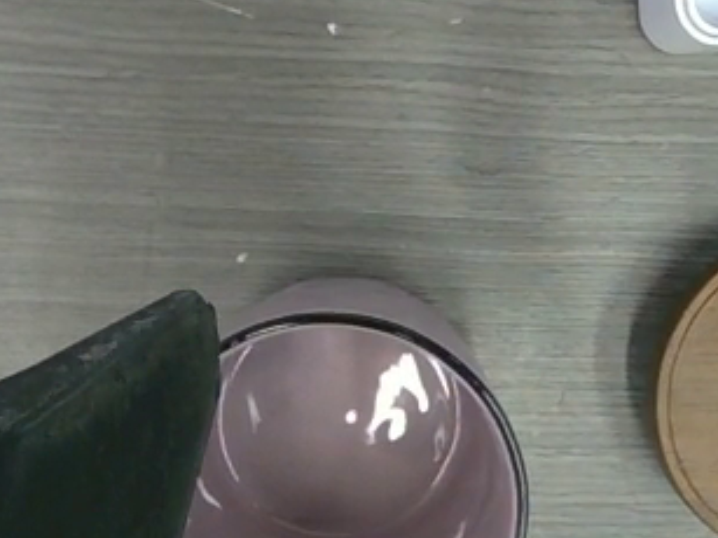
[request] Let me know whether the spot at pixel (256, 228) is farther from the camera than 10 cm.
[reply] Yes.
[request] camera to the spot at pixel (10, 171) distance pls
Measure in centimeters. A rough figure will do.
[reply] Close to 31 cm.
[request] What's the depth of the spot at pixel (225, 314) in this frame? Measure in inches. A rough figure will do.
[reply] Roughly 12 in.
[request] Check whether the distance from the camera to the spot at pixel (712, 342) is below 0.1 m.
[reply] No.
